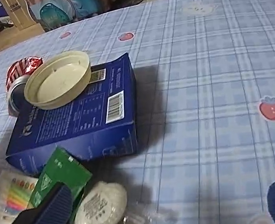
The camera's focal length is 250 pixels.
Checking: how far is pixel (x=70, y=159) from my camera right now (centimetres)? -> Estimated at 20.9 cm.
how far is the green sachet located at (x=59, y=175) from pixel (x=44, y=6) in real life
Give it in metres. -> Roughly 0.505 m in a straight line.
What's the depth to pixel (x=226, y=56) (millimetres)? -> Estimated at 293 mm.
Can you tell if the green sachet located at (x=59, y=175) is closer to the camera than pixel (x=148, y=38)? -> yep
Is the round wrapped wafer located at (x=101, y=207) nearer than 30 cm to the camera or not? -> yep
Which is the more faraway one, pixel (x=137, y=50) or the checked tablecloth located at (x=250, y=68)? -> pixel (x=137, y=50)
